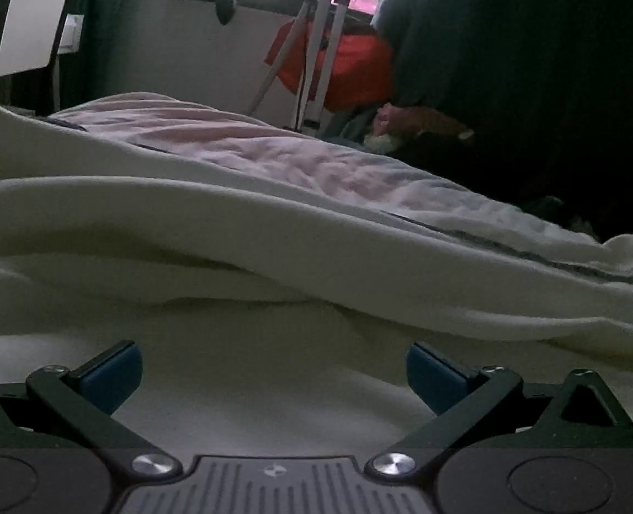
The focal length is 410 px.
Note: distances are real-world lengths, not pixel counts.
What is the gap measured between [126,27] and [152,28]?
0.409 ft

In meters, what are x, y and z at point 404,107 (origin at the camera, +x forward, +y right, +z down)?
(1.444, 0.338, -0.554)

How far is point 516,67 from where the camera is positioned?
136.6 centimetres

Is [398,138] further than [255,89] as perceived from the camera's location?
No

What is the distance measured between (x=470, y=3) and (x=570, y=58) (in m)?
0.491

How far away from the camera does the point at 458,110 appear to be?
146.4 cm

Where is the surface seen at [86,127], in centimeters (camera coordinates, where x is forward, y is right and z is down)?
(40.3, -26.1, -14.9)

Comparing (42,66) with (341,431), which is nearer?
(341,431)

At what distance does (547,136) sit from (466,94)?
0.405 m

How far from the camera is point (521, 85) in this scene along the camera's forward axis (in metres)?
1.395

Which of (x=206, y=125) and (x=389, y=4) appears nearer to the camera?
(x=206, y=125)

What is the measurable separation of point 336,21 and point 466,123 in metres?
0.676

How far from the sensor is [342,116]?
1.362 metres

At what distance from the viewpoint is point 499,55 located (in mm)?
1353

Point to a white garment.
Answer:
(218, 214)

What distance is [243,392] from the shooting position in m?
0.193

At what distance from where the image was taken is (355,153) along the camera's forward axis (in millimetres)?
577

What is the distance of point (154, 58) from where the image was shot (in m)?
1.489
